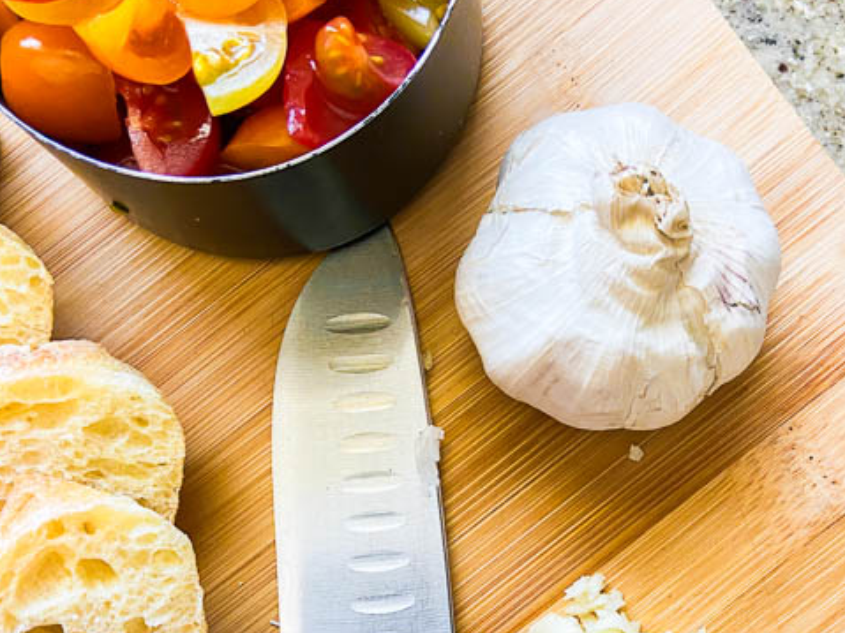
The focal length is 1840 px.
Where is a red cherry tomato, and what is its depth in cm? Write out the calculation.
Pixel: (330, 104)
Endpoints: (286, 119), (396, 41)
Size in pixels = √((396 − 286)² + (119 − 41)²) = 135 px
True size ≈ 2.4 cm
Distance from the camera = focal length × true size / size in pixels = 1840 × 2.4 / 135 = 32.7 cm
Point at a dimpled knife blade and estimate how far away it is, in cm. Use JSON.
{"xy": [358, 630], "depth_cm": 36.1}
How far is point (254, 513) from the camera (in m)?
0.372
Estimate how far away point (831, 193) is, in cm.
36.8
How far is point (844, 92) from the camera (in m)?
0.397
